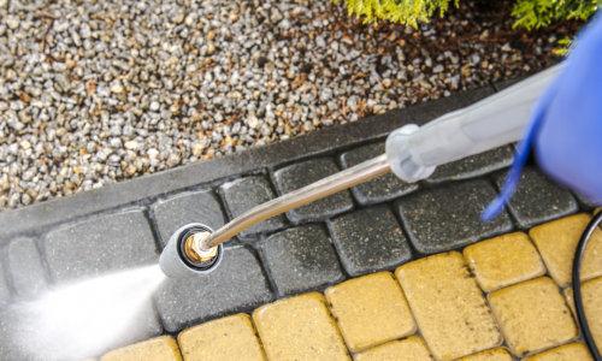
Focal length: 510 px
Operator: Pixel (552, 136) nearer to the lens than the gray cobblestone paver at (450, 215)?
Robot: yes
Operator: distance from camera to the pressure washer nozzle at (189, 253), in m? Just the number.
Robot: 0.65
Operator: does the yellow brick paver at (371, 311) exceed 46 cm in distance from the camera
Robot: yes
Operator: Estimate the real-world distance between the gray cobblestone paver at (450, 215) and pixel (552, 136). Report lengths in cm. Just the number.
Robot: 52
